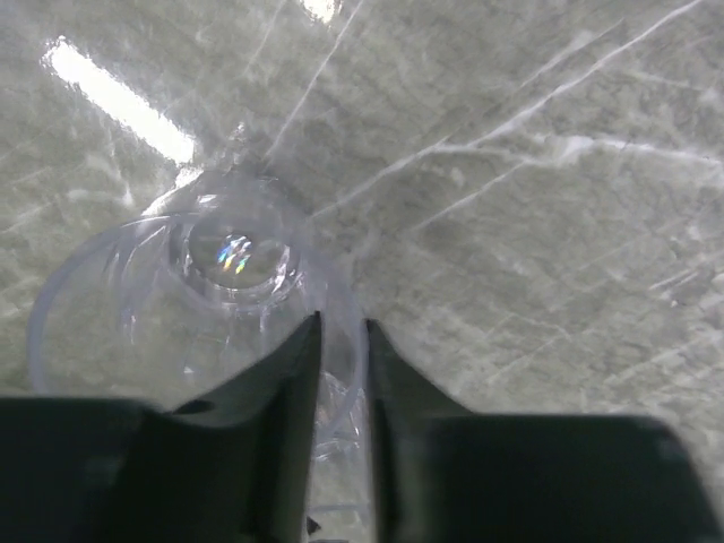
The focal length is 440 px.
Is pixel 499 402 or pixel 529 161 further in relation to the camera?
pixel 499 402

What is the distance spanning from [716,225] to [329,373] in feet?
0.717

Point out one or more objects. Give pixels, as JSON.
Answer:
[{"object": "glass", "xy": [226, 282]}]

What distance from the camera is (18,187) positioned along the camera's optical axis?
170 mm

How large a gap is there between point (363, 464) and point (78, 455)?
25.6cm

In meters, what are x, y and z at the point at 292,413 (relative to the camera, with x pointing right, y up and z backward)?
(-0.014, -0.028, -0.090)

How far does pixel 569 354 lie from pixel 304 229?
0.169 m

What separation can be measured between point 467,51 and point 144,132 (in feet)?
0.430

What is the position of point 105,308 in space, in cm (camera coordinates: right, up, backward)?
(-11.4, -1.5, -19.6)

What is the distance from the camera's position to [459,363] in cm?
24.3

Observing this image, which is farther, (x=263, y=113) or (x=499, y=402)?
(x=499, y=402)

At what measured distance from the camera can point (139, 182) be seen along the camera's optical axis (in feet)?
0.580

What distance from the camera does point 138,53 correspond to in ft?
0.519

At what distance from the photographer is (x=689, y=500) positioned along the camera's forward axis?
1.14 inches

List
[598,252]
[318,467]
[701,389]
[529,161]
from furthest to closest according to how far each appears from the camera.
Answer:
[701,389] > [318,467] > [598,252] > [529,161]

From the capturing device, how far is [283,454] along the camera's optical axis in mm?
82

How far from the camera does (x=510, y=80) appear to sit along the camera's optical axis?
7.22 inches

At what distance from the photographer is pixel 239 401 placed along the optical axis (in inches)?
3.10
